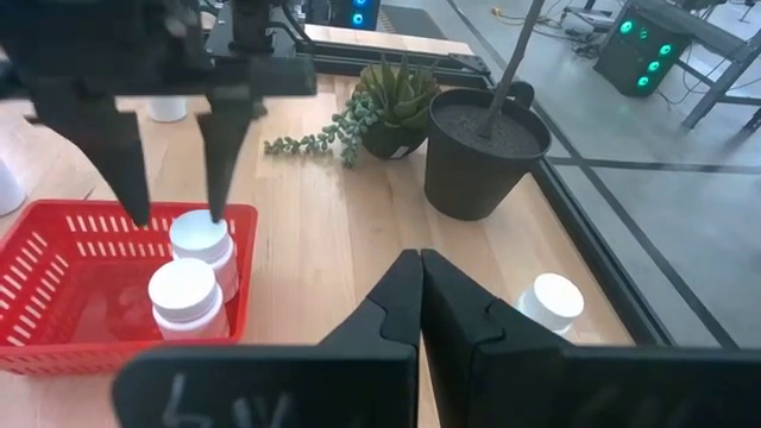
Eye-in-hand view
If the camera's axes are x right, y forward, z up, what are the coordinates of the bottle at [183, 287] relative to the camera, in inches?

(-4.6, 9.1, -1.7)

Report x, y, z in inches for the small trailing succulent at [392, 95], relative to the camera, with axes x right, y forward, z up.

(0.6, 15.8, 4.8)

